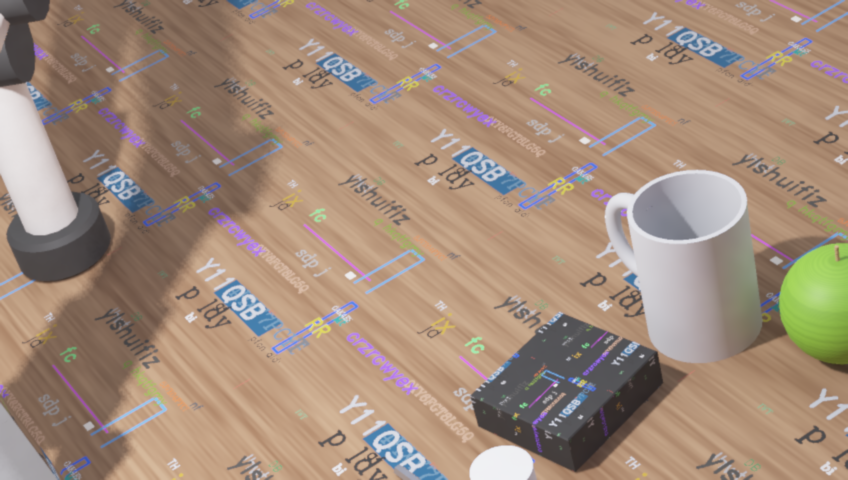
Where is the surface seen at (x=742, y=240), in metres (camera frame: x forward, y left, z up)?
(1.046, -0.187, 0.000)

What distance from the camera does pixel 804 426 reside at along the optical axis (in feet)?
3.365

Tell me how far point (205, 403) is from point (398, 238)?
0.624 feet

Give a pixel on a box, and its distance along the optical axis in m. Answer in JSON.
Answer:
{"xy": [567, 390], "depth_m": 1.051}

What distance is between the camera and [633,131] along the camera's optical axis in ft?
4.243

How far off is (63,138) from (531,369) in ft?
1.809

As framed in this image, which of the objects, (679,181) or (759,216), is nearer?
(679,181)

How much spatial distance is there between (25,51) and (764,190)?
51.4cm

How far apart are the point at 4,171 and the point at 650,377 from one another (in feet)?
1.612

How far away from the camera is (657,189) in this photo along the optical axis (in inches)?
42.70

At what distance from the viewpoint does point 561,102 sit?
4.407 feet

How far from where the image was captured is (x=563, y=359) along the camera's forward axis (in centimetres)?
107.4

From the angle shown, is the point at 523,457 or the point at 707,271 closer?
the point at 523,457

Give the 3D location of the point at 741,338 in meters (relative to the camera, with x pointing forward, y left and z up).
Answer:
(1.081, -0.193, -0.060)

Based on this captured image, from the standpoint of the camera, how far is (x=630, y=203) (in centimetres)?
107.0

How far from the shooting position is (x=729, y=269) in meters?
1.047

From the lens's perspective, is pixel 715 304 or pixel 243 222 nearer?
pixel 715 304

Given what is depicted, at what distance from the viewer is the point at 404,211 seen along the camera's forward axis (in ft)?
4.186
